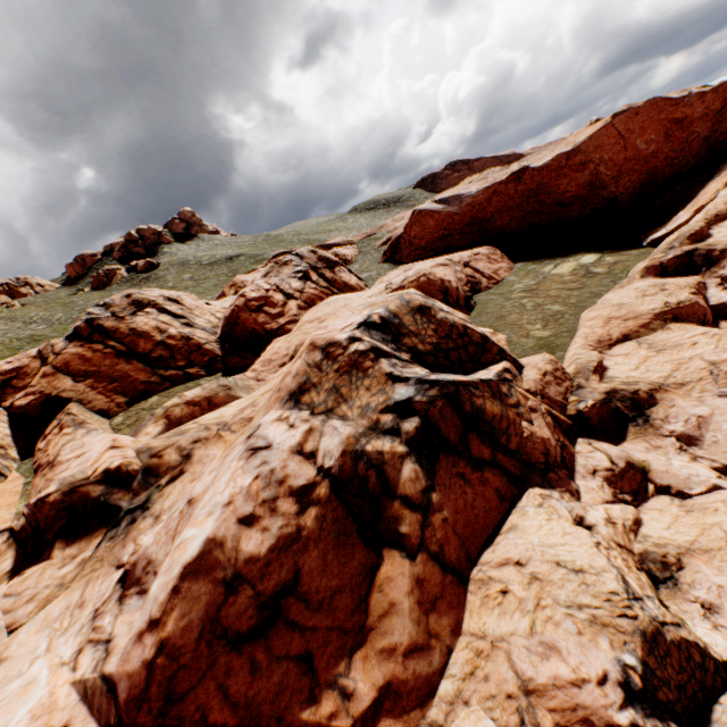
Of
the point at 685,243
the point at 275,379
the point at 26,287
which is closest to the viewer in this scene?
the point at 275,379

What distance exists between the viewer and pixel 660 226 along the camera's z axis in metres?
30.3

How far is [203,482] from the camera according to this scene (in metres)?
12.1

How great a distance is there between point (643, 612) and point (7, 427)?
107 ft

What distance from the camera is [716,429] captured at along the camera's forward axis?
11.3 metres

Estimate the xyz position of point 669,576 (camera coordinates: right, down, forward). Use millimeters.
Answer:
(7435, 5173, 8828)

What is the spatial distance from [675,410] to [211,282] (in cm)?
5735

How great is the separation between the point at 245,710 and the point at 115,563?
26.0ft

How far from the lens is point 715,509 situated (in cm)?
941

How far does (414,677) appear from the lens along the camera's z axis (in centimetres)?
704

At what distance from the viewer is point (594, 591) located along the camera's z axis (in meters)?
6.76

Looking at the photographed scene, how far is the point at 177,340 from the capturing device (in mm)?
28344

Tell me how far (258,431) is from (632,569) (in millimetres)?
9657

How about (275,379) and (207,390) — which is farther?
(207,390)

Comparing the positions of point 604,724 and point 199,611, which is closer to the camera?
point 604,724

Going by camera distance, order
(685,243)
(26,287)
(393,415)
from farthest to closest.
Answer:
(26,287) → (685,243) → (393,415)

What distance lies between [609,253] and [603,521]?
89.3ft

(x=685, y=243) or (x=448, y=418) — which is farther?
(x=685, y=243)

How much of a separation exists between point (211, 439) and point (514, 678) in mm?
12937

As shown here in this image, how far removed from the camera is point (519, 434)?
437 inches

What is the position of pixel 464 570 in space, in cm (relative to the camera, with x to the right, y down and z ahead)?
(230, 475, 833)

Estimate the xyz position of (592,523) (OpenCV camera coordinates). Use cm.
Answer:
(604, 421, 959)

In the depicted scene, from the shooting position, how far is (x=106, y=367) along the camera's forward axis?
26.3m
